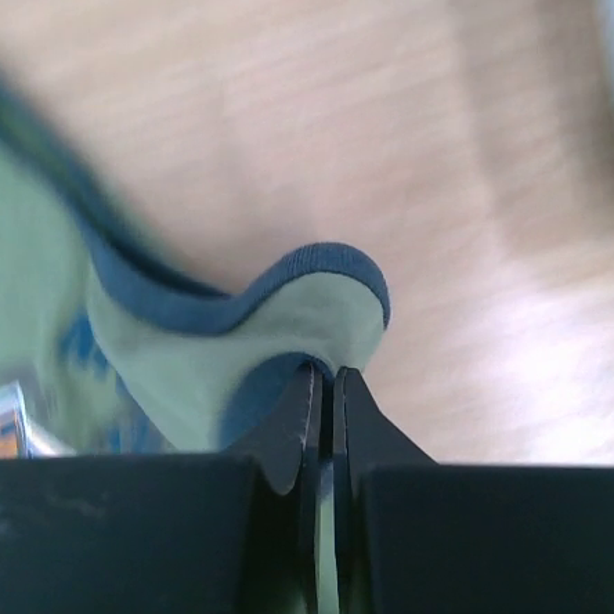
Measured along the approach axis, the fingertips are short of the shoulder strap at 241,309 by 0.039 meters.
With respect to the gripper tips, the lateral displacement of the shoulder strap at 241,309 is 0.031 meters left.
